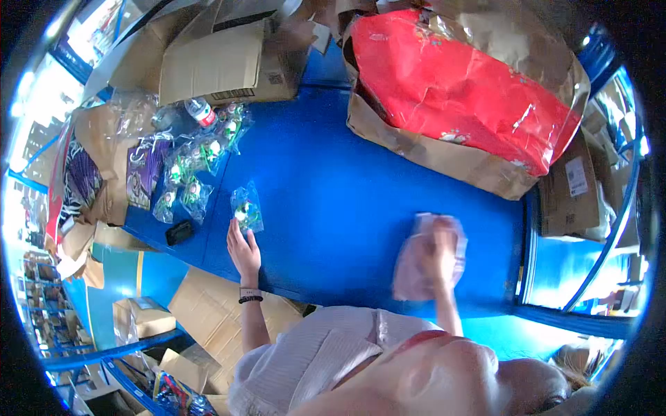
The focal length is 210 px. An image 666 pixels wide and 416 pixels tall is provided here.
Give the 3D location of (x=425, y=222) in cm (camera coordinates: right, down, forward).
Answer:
(24.0, 4.0, 49.2)

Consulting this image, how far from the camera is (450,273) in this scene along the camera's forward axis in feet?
1.40

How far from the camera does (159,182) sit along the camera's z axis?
1.801 ft

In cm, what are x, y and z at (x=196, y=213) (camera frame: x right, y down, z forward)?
(-37.1, 1.8, 51.9)

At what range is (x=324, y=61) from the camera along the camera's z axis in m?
0.55

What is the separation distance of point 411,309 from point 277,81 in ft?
2.42

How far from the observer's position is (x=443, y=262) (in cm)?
43.2

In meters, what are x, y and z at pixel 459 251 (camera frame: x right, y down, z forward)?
(0.317, 0.109, 0.437)

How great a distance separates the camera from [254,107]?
22.73 inches

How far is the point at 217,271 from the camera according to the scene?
1.967ft

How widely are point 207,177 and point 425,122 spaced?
57.6 cm

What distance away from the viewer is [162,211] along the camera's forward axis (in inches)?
21.22

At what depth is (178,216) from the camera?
0.53 metres

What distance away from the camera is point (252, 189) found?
506 millimetres
